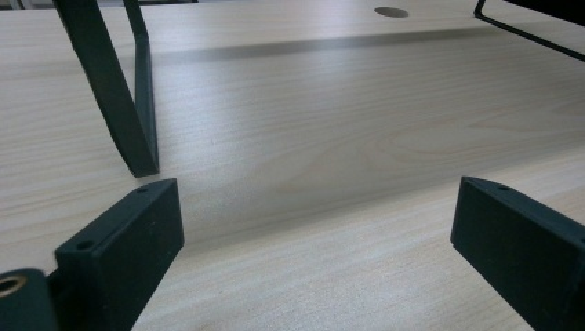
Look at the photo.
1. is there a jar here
No.
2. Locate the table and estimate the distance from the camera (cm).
[331, 138], 21.9 centimeters
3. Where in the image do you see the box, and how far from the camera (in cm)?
Box not visible.
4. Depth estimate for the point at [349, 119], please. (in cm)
23.9 centimeters.
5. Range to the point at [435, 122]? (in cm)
24.5 centimeters.
